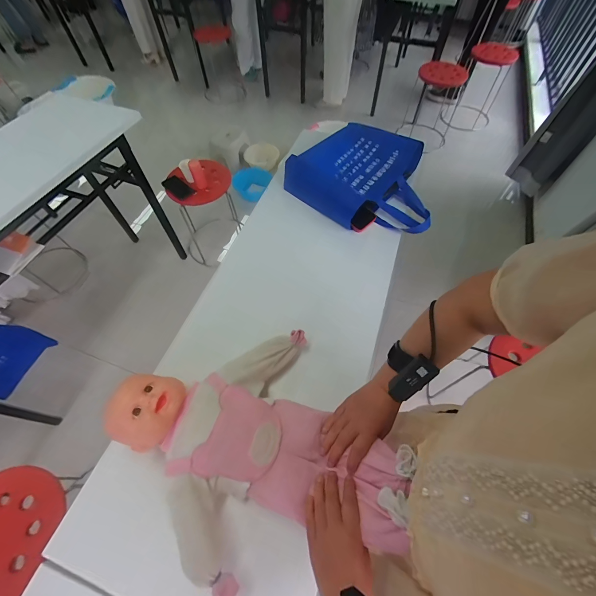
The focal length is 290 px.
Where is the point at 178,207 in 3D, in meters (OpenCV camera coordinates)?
(-0.584, -0.441, 1.418)

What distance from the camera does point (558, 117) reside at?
141.9 cm

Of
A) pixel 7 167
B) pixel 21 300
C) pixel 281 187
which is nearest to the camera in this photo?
pixel 281 187

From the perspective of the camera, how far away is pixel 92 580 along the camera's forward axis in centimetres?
42.5

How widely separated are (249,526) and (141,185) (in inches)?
53.85

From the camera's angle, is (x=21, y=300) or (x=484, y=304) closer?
(x=484, y=304)

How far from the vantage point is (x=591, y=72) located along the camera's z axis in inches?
50.92

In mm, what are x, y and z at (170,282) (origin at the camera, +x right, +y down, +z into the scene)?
(-863, -104, 1965)

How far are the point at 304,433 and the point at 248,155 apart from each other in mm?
2323

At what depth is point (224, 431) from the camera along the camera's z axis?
1.450ft

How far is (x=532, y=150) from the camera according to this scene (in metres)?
1.634

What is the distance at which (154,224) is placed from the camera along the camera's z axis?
5.886ft

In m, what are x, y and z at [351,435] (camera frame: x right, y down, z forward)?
(0.082, 0.210, 0.442)

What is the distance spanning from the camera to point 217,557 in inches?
15.49

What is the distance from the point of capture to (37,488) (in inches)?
29.99

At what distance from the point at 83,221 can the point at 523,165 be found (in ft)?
8.732

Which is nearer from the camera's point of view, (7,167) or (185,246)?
(7,167)

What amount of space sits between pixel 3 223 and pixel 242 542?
1405 millimetres

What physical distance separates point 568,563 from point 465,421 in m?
0.102

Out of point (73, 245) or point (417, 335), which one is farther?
point (73, 245)

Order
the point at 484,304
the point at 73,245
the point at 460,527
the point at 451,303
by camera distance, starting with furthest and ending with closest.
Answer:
the point at 73,245, the point at 451,303, the point at 484,304, the point at 460,527

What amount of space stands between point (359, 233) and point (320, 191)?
0.504ft

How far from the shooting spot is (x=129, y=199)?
1.643 metres
